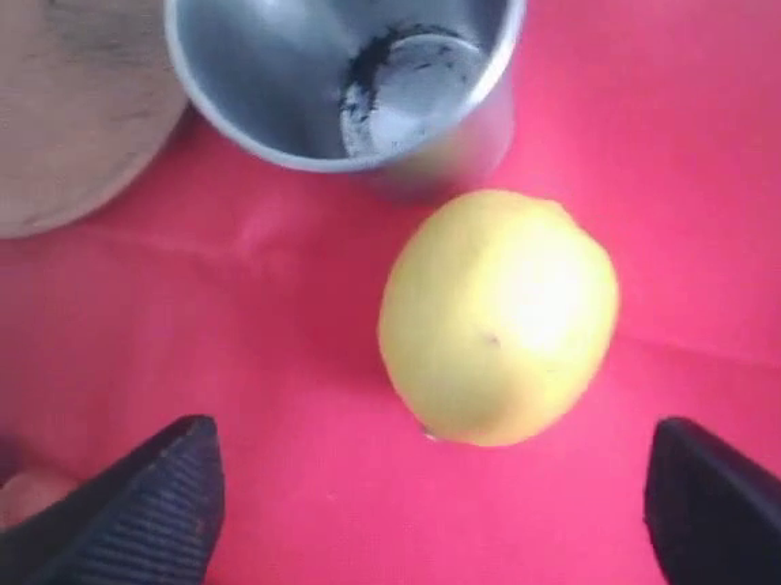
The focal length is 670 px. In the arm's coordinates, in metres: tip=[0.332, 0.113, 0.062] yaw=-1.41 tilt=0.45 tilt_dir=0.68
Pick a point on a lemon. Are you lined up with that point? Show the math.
Lemon: at (497, 312)
Where the gripper would land: (472, 429)
Error right in the picture ≈ 0.006 m
Error up in the picture ≈ 0.027 m
Picture right, in the arm's axes = (cos(yaw), sin(yaw)) = (cos(-1.41), sin(-1.41)) = (0.160, -0.987)
Picture up, in the arm's axes = (-sin(yaw), cos(yaw)) = (0.987, 0.160)
Move = error right × picture right + error up × picture up = 0.006 × (0.160, -0.987) + 0.027 × (0.987, 0.160) = (0.028, -0.002) m
Target = tip + move = (0.332, 0.113) + (0.028, -0.002) = (0.360, 0.111) m
Distance to move = √(0.028² + (-0.002)²) = 0.028 m
Lined up (within 0.02 m)? 0.028 ≥ 0.02, so no
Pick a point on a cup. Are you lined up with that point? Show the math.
Cup: at (355, 60)
Where the gripper would land: (472, 429)
Error right in the picture ≈ -0.048 m
Error up in the picture ≈ 0.106 m
Picture right, in the arm's axes = (cos(yaw), sin(yaw)) = (cos(-1.41), sin(-1.41)) = (0.160, -0.987)
Picture up, in the arm's axes = (-sin(yaw), cos(yaw)) = (0.987, 0.160)
Move = error right × picture right + error up × picture up = -0.048 × (0.160, -0.987) + 0.106 × (0.987, 0.160) = (0.097, 0.064) m
Target = tip + move = (0.332, 0.113) + (0.097, 0.064) = (0.429, 0.177) m
Distance to move = √(0.097² + 0.064²) = 0.116 m
Lined up (within 0.02 m)? 0.116 ≥ 0.02, so no
